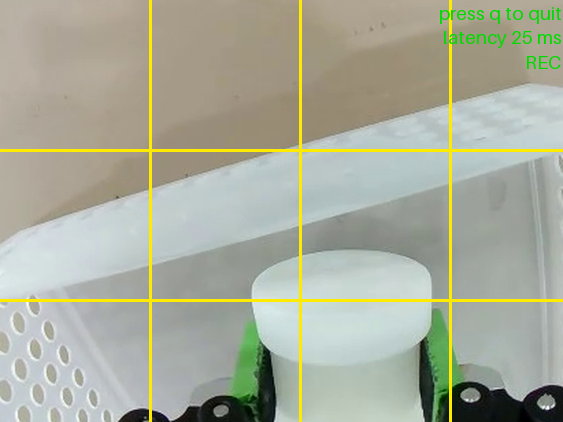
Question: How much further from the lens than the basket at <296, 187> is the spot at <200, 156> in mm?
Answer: 77

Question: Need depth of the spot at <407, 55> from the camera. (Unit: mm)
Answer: 143

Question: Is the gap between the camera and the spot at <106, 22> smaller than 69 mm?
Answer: No

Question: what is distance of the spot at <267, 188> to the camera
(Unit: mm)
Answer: 84

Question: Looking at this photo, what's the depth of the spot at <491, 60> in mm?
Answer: 141

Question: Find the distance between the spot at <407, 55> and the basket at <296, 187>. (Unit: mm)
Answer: 82

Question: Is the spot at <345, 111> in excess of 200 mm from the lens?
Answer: No

